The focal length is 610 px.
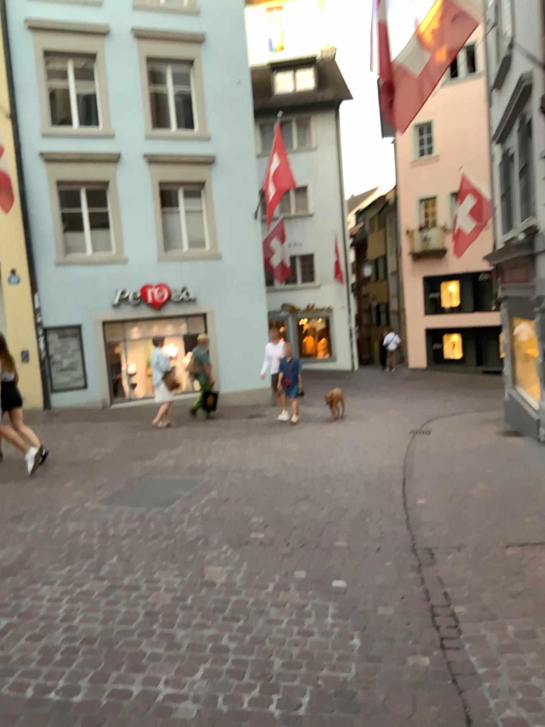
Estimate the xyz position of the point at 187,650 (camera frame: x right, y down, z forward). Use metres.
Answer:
(-0.37, 1.29, 2.67)

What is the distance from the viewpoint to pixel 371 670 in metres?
2.53

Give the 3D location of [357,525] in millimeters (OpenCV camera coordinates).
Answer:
(621, 1219, 4379)

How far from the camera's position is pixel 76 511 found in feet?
15.5

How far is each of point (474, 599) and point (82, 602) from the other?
2.02 meters

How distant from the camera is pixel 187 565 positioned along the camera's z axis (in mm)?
3631

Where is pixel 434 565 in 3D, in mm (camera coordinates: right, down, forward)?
(971, 1247, 3629)

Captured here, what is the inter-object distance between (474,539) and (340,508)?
1.11 m

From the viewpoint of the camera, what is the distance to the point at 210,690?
239cm

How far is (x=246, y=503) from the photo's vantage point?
16.2ft

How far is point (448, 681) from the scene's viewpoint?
244 cm

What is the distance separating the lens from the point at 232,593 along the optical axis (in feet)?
10.6

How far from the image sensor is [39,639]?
2758mm

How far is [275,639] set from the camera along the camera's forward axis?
9.10 ft
